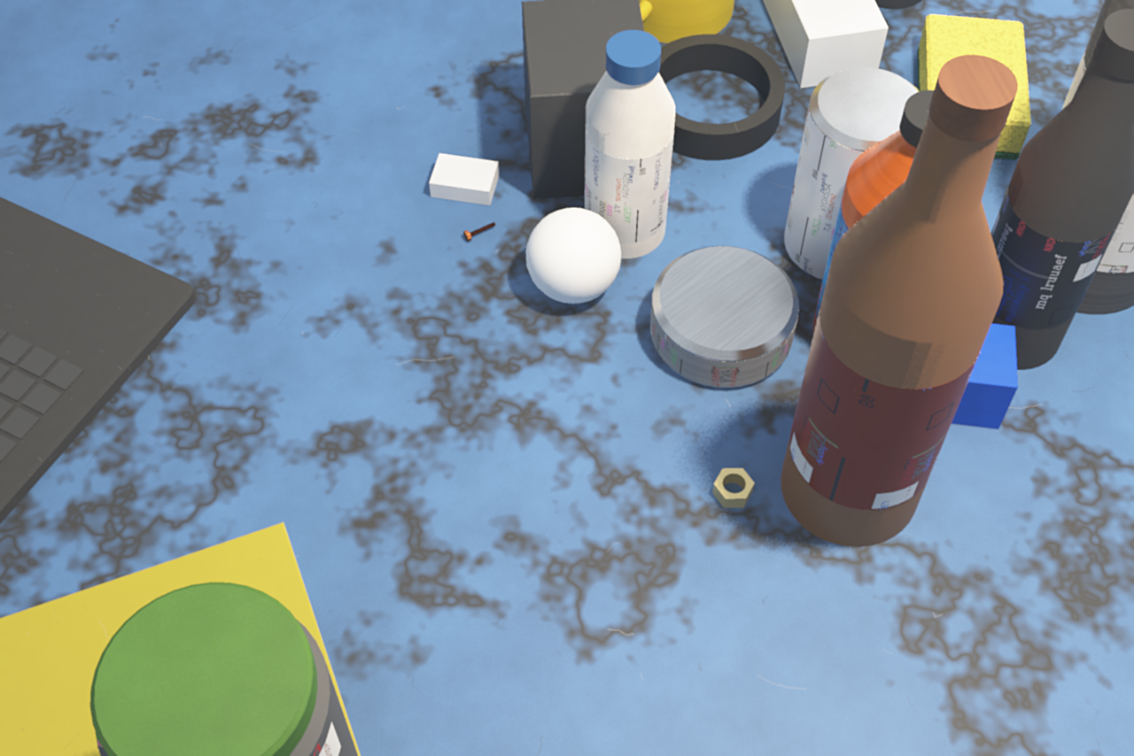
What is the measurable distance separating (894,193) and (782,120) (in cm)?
36.0

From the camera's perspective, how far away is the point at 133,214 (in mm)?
897

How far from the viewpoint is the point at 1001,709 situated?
0.706 m

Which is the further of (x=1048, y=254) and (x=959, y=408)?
(x=959, y=408)

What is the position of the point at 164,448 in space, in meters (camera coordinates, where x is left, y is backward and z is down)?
(0.228, -0.796, 0.040)

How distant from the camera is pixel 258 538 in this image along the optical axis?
2.160 ft

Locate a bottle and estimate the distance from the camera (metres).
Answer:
(1067, 199), 0.712 metres

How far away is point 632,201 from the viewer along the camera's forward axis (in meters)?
0.832

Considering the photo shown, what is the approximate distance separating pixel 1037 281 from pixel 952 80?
0.847 feet

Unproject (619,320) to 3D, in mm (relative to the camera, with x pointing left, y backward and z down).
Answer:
(-32, -847, -34)

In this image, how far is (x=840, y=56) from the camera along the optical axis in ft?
3.098

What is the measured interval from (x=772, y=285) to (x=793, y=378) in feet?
0.183

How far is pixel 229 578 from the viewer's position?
647 millimetres

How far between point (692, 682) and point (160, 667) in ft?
1.018

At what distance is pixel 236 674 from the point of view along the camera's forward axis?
48.6 cm

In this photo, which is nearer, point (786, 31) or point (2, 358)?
point (2, 358)

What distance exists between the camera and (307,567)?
2.468 ft

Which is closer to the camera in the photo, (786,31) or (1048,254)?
(1048,254)

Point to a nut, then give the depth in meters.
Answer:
[733,478], 0.778 meters
